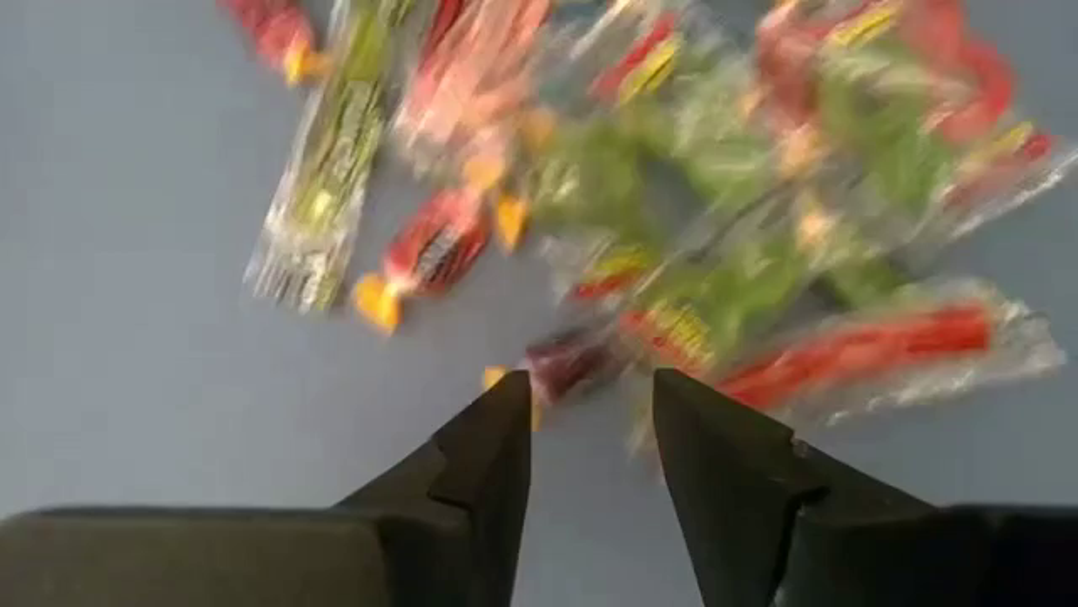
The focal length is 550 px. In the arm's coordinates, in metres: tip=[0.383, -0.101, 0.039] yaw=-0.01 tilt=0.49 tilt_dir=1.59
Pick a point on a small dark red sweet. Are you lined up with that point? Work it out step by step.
Small dark red sweet: at (565, 365)
Where the gripper would land: (583, 399)
Error right in the picture ≈ -0.005 m
Error up in the picture ≈ 0.010 m
Picture right, in the arm's axes = (cos(yaw), sin(yaw)) = (cos(-0.01), sin(-0.01)) = (1.000, -0.010)
Picture up, in the arm's axes = (-sin(yaw), cos(yaw)) = (0.010, 1.000)
Move = error right · picture right + error up · picture up = -0.005 · (1.000, -0.010) + 0.010 · (0.010, 1.000) = (-0.005, 0.010) m
Target = tip + move = (0.383, -0.101) + (-0.005, 0.010) = (0.378, -0.091) m
Length of the move = √((-0.005)² + 0.010²) = 0.011 m
Lined up (within 0.02 m)? 0.011 < 0.02, so yes
